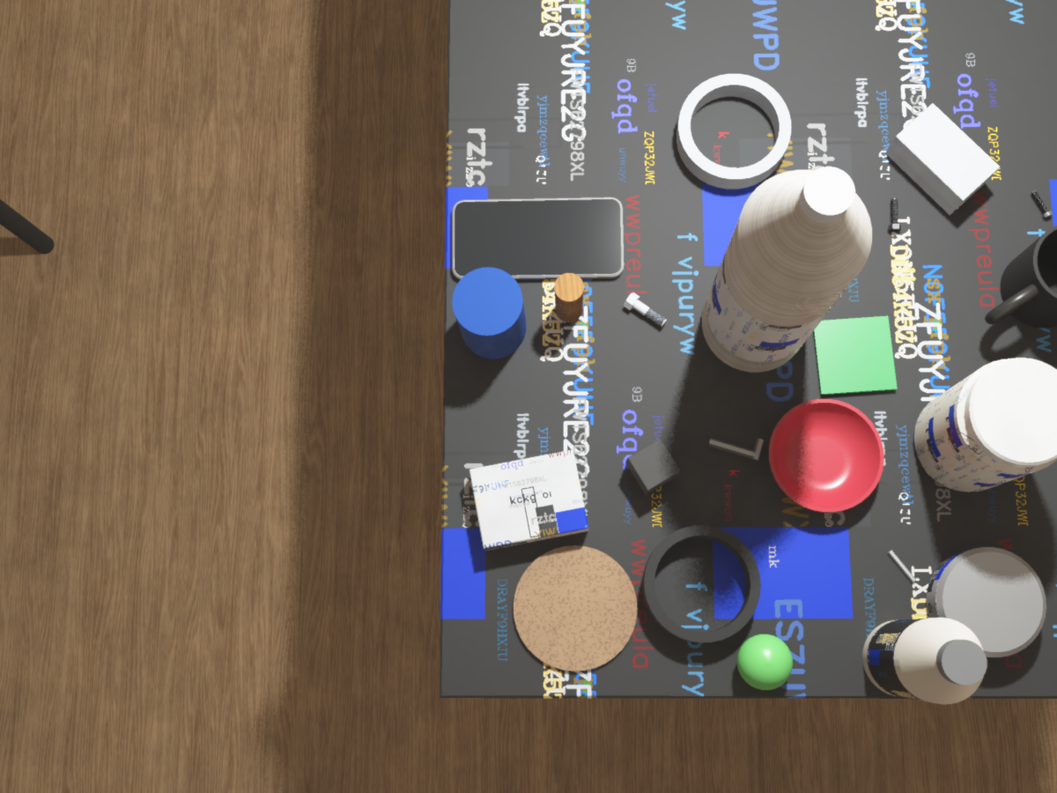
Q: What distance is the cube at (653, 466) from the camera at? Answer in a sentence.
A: The cube at (653, 466) appears at a camera distance of 0.99 m.
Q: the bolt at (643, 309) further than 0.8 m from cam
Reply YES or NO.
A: YES
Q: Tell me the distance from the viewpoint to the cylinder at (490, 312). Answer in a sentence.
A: From where the picture was taken, the cylinder at (490, 312) is about 0.97 m away.
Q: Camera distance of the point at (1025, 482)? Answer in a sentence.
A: The point at (1025, 482) is at a depth of 1.01 m.
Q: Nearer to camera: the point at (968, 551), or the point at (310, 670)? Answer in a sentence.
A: Comparing how far the point at (968, 551) and the point at (310, 670) are from the camera, the nearer is the point at (968, 551).
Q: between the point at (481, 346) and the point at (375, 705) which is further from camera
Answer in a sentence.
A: Between the point at (375, 705) and the point at (481, 346), the one that lies farther from the camera is the point at (375, 705).
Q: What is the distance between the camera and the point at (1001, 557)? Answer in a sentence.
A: The camera sees the point at (1001, 557) at a depth of 0.97 m.
